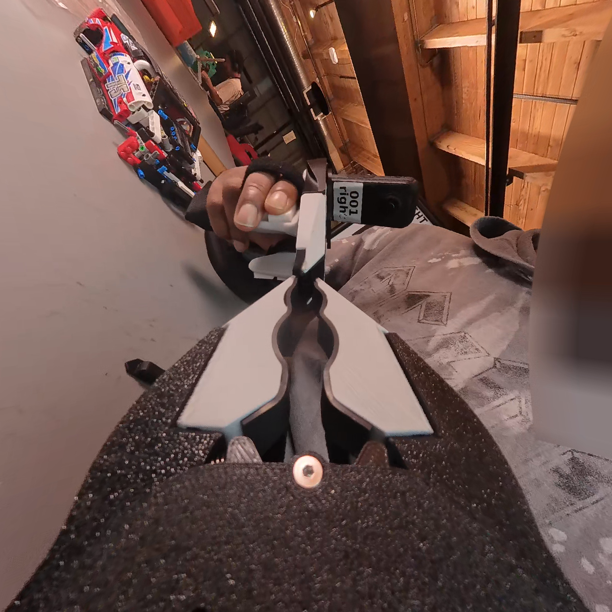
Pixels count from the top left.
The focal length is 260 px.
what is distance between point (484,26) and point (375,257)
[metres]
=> 3.738 m
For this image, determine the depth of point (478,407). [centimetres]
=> 21.3 cm
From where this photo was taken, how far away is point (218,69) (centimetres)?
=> 339.8 cm
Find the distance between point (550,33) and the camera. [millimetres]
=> 2058 mm
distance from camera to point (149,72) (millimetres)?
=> 343 mm
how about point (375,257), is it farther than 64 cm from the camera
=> nope
